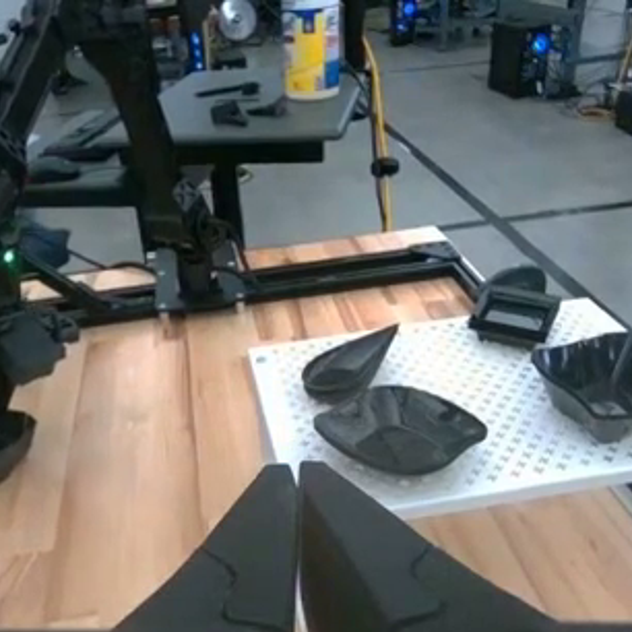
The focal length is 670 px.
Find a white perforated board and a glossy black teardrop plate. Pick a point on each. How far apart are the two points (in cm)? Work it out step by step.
White perforated board: pixel (540, 457), depth ≈ 45.0 cm
Glossy black teardrop plate: pixel (397, 430), depth ≈ 44.4 cm
Offset across the image ≈ 10.0 cm
Depth offset = 45.0 - 44.4 = 0.6 cm
Distance = √(offset across the image² + depth offset²) = √(10.0² + 0.6²) = 10.0 cm
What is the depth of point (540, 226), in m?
2.98
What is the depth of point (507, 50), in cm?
481.4
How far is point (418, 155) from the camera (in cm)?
390.7
